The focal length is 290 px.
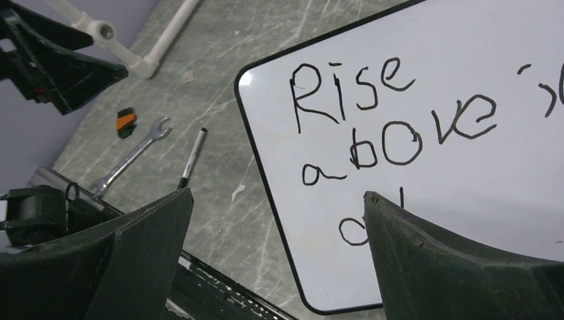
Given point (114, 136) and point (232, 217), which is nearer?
point (232, 217)

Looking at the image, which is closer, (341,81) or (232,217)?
(341,81)

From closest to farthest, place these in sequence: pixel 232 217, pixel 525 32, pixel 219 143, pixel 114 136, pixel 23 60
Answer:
pixel 525 32 → pixel 23 60 → pixel 232 217 → pixel 219 143 → pixel 114 136

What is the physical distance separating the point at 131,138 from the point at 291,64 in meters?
0.467

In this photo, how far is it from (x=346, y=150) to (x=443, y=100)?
4.08 inches

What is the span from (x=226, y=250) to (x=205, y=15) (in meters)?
0.552

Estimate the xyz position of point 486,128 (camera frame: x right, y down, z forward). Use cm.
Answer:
(19.3, -3.0, 27.0)

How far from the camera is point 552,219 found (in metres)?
0.267

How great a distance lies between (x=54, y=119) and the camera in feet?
2.306

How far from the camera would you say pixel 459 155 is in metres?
0.279

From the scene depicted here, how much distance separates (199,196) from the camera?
0.507 meters

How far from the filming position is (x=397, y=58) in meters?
0.281

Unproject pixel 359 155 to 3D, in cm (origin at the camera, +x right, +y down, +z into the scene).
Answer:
(8.1, -0.5, 30.4)

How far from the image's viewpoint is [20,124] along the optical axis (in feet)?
2.148

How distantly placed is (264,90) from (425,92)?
6.42 inches

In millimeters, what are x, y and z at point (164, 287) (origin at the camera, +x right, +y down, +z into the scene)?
(-47, 51, 117)

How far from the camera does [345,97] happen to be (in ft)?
0.980

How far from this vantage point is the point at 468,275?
0.064m

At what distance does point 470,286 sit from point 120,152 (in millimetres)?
684

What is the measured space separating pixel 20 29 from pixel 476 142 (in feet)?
1.389

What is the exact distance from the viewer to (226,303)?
417 mm

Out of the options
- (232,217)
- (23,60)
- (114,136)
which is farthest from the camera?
(114,136)
